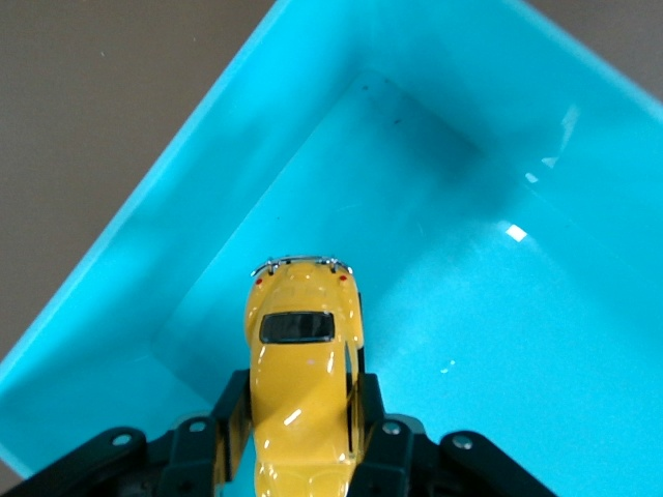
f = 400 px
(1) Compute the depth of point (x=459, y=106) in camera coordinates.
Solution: ~0.205 metres
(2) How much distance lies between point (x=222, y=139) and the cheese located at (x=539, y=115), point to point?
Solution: no cheese in this image
